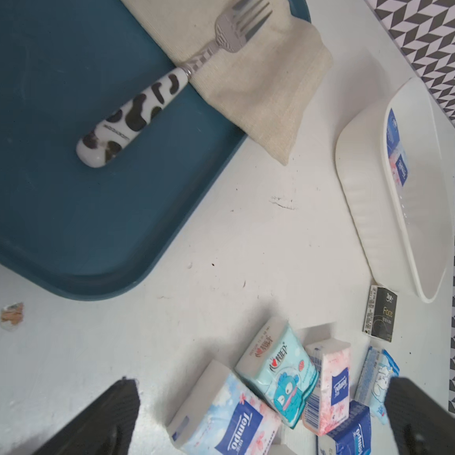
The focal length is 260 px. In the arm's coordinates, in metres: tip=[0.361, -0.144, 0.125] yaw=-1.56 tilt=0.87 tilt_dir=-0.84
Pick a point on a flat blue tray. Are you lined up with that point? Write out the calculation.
Flat blue tray: pixel (12, 166)
Where the gripper would land if it went straight down: (139, 321)
Gap right in the picture ≈ -0.066 m
Gap up in the picture ≈ 0.083 m
Picture right, in the arm's axes = (cos(yaw), sin(yaw)) = (cos(-1.56), sin(-1.56)) = (0.011, -1.000)
Picture up, in the arm's axes = (-sin(yaw), cos(yaw)) = (1.000, 0.011)
Move = gap right * picture right + gap up * picture up = -0.066 * (0.011, -1.000) + 0.083 * (1.000, 0.011) = (0.082, 0.067) m
Target = tip + move = (0.361, -0.144) + (0.082, 0.067) = (0.443, -0.077) m
Length of the move = sqrt(0.082^2 + 0.067^2) = 0.106 m
Lined up (within 0.02 m)? 0.106 >= 0.02, so no
